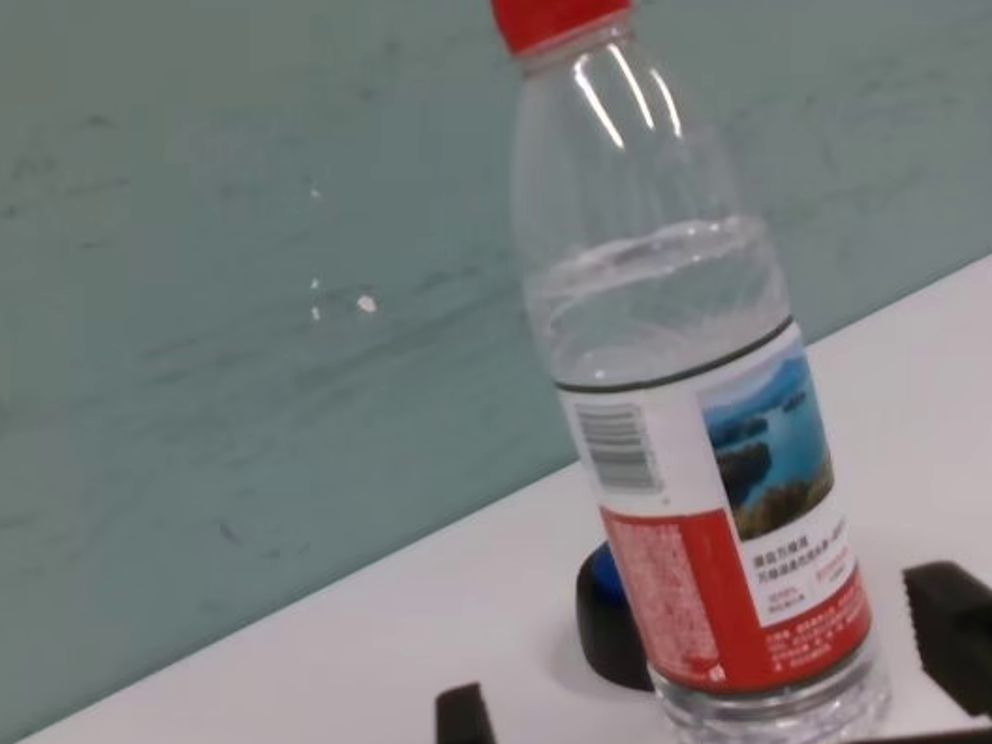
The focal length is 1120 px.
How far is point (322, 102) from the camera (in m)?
0.532
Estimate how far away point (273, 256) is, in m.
0.535
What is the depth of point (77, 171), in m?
0.493
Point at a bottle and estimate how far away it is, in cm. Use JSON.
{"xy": [652, 282], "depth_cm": 27.0}
